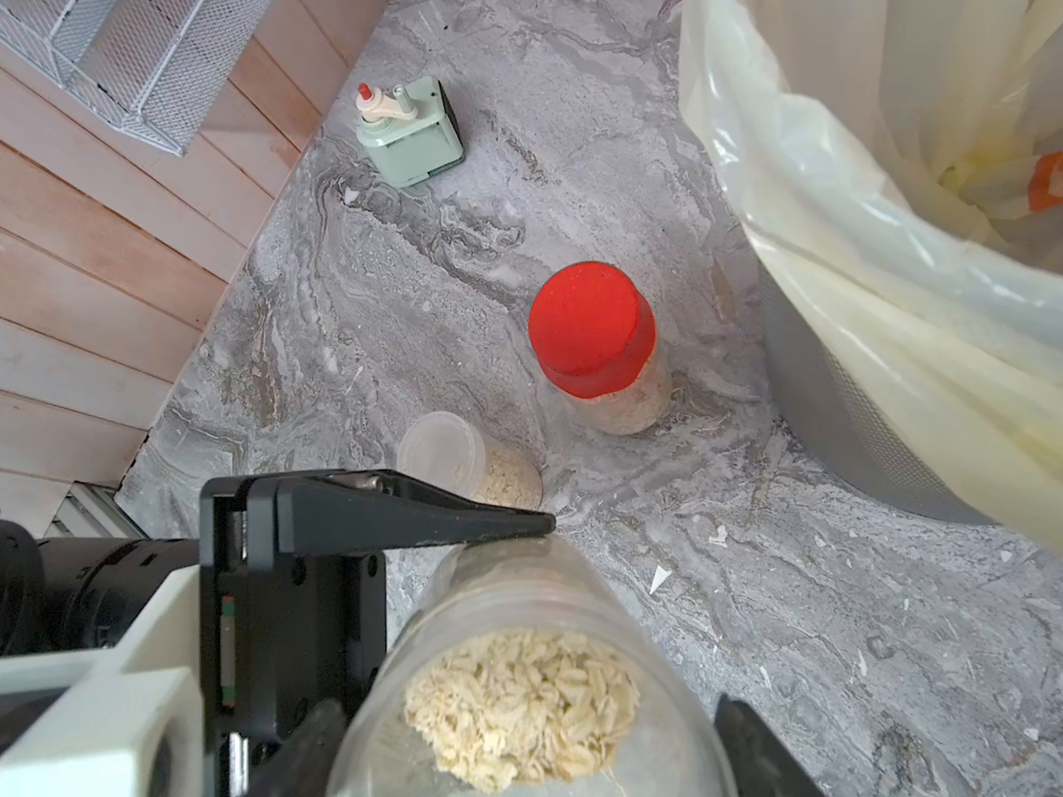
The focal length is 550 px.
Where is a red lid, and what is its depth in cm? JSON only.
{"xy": [593, 322], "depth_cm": 30.2}
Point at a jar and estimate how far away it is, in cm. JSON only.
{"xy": [447, 451], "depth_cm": 33.0}
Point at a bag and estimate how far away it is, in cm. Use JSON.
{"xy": [957, 108], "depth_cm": 27.5}
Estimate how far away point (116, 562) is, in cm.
18.4
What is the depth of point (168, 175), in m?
0.600
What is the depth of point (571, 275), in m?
0.311
